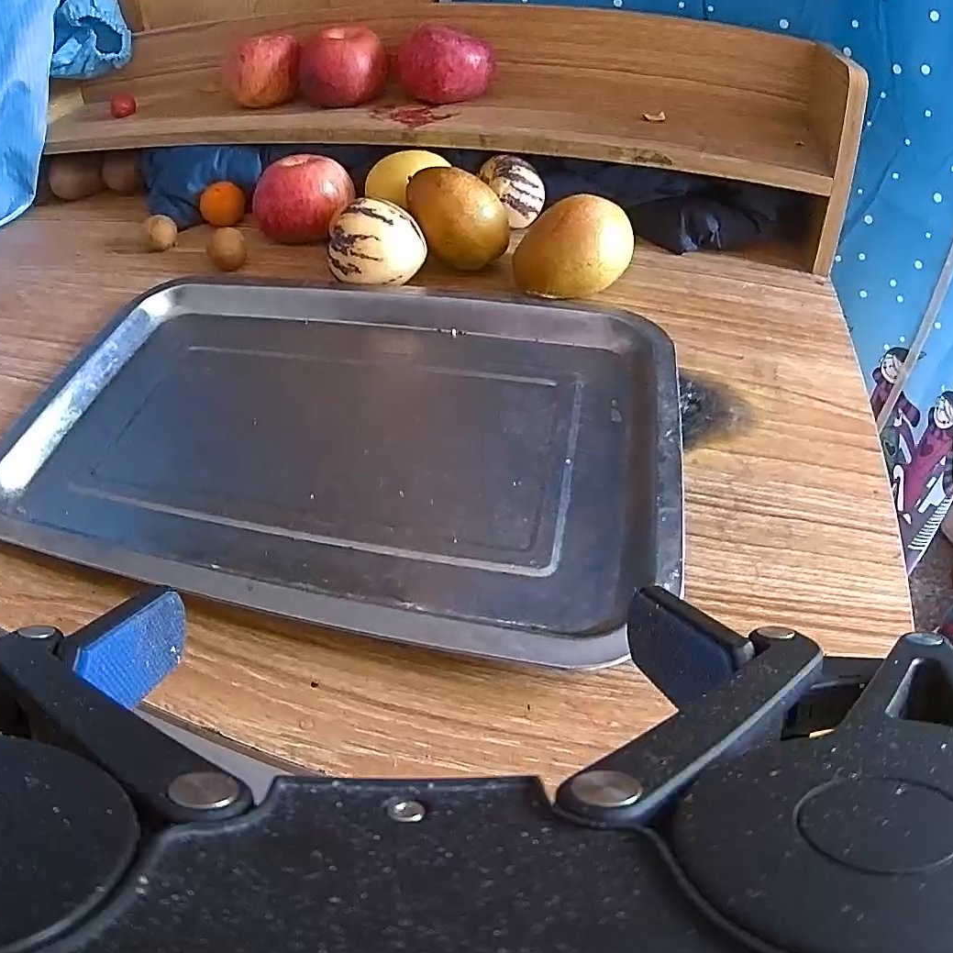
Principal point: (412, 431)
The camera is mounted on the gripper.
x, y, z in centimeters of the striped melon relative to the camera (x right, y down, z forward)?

-1.6, -9.9, 36.1

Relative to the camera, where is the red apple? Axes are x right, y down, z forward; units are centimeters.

-6.7, -14.7, 42.0

